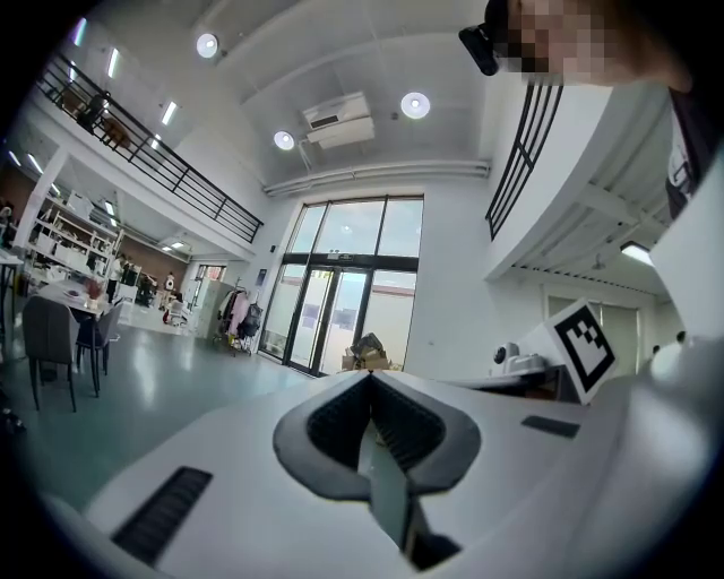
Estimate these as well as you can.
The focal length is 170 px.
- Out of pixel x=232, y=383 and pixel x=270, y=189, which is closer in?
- pixel x=232, y=383
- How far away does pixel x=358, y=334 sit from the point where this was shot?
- 10.9 ft
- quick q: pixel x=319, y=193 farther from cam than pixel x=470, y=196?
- yes
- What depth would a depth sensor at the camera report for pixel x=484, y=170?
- 9.4 ft
